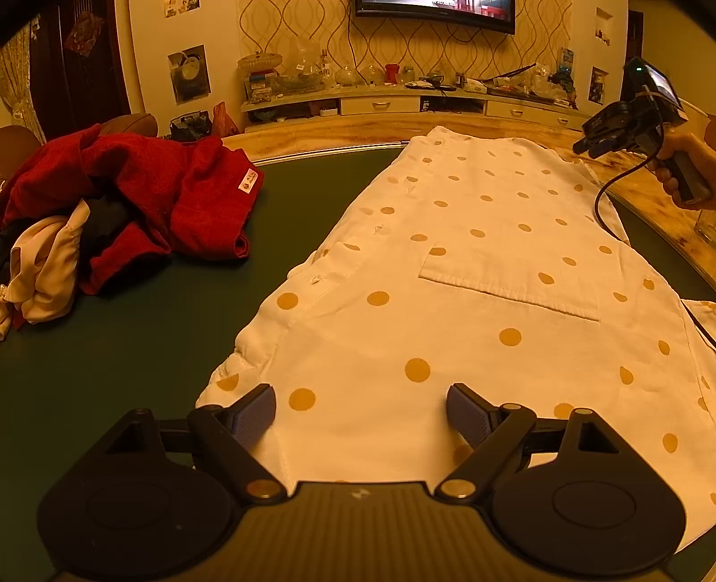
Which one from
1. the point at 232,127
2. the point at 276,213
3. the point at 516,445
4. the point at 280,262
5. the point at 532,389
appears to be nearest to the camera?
the point at 516,445

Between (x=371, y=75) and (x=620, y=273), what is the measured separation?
220.7 centimetres

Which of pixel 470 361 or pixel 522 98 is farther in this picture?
pixel 522 98

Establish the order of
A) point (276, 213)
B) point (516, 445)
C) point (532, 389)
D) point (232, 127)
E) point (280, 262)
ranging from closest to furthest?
point (516, 445) → point (532, 389) → point (280, 262) → point (276, 213) → point (232, 127)

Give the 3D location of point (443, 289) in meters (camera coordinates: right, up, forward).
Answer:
(0.050, 0.009, 0.210)

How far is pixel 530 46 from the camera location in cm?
176.6

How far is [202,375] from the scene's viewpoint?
0.174 meters

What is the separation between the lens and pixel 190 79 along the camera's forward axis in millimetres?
1584

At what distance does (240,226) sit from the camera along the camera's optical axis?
25.4cm

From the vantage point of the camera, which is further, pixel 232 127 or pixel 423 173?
pixel 232 127

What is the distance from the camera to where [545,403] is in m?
0.148

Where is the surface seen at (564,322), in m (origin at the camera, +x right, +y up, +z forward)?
(0.127, -0.012, 0.185)

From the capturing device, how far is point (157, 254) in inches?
9.47

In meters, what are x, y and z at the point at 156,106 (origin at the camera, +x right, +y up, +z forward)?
(-1.431, 1.353, 1.639)

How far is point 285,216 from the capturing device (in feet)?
0.985

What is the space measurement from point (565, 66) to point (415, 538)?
124.59 inches

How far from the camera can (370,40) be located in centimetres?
169.6

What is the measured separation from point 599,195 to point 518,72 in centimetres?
240.0

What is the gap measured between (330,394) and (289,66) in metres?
2.188

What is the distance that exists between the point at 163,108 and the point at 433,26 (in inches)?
76.23

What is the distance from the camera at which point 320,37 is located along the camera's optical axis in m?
1.629

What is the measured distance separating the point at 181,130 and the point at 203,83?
36.2 centimetres

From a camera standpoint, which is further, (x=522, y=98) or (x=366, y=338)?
(x=522, y=98)
